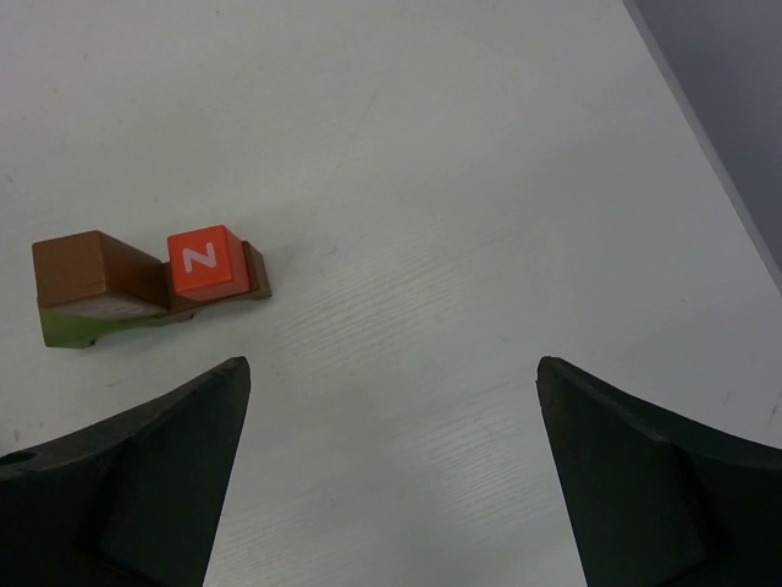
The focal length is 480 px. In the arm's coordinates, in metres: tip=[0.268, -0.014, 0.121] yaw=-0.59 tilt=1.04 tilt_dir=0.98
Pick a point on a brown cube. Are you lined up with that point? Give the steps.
Brown cube: at (93, 275)
Where the gripper would land if it went straight down: (398, 368)
Error right in the picture ≈ -0.127 m
Error up in the picture ≈ 0.035 m
Picture right, in the arm's axes = (cos(yaw), sin(yaw)) = (cos(-0.59), sin(-0.59)) = (0.831, -0.556)
Picture up, in the arm's axes = (-sin(yaw), cos(yaw)) = (0.556, 0.831)
Move = error right * picture right + error up * picture up = -0.127 * (0.831, -0.556) + 0.035 * (0.556, 0.831) = (-0.086, 0.100) m
Goal = tip + move = (0.268, -0.014) + (-0.086, 0.100) = (0.182, 0.086) m
Length of the move = sqrt((-0.086)^2 + 0.100^2) = 0.132 m
Lined up (within 0.02 m)? 0.132 >= 0.02, so no
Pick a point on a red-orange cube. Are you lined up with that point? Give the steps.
Red-orange cube: at (208, 256)
Where the gripper would land if it went straight down: (398, 368)
Error right in the picture ≈ -0.092 m
Error up in the picture ≈ 0.051 m
Picture right, in the arm's axes = (cos(yaw), sin(yaw)) = (cos(-0.59), sin(-0.59)) = (0.831, -0.556)
Picture up, in the arm's axes = (-sin(yaw), cos(yaw)) = (0.556, 0.831)
Move = error right * picture right + error up * picture up = -0.092 * (0.831, -0.556) + 0.051 * (0.556, 0.831) = (-0.048, 0.094) m
Goal = tip + move = (0.268, -0.014) + (-0.048, 0.094) = (0.220, 0.080) m
Length of the move = sqrt((-0.048)^2 + 0.094^2) = 0.106 m
Lined up (within 0.02 m)? 0.106 >= 0.02, so no
